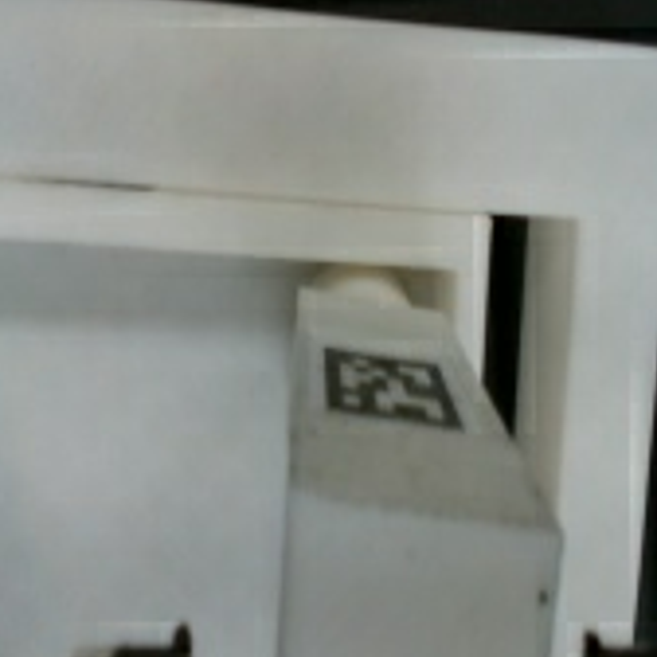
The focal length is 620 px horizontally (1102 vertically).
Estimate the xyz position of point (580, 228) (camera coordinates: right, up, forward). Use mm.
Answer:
(53, 12, 128)

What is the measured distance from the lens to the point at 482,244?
0.129 m

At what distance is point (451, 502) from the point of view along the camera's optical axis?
0.068m

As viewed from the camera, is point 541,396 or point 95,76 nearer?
point 95,76

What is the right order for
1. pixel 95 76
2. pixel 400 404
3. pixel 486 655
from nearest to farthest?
pixel 486 655 < pixel 400 404 < pixel 95 76

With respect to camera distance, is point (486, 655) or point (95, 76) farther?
point (95, 76)

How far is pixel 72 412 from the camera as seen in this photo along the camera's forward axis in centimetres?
15.9

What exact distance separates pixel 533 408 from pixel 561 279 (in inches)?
0.86

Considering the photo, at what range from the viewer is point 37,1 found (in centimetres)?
11.9

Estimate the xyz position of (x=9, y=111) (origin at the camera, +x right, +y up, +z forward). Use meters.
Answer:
(-0.061, 0.023, 0.122)

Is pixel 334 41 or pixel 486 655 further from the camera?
pixel 334 41

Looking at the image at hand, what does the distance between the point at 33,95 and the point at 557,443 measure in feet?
0.378

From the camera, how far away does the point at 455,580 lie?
6.6 centimetres

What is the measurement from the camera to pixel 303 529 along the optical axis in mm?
65

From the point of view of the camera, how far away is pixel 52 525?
162 mm

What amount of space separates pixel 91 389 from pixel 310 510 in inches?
4.31

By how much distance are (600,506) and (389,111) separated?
0.223 feet

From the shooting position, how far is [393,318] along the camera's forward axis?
4.81 inches

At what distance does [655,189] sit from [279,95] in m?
0.079

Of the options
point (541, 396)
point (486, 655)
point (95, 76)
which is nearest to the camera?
point (486, 655)

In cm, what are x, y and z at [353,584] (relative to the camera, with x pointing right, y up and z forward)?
(0.3, -1.5, 6.6)

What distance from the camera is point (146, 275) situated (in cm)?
15.6
